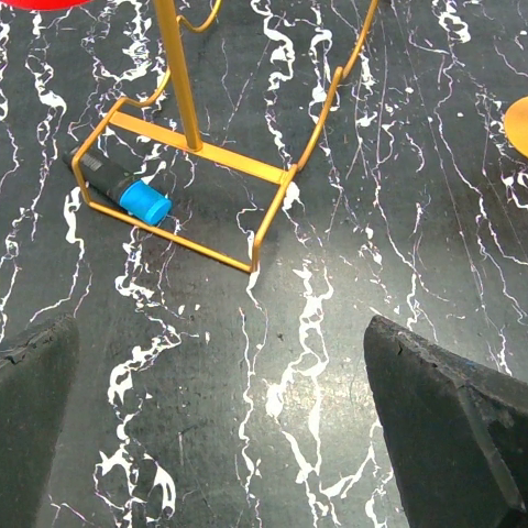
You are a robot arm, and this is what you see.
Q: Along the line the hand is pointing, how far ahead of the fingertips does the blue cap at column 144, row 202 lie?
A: 0.192 meters
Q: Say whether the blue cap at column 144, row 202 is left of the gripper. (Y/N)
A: Y
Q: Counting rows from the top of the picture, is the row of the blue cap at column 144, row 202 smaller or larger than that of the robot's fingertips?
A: smaller
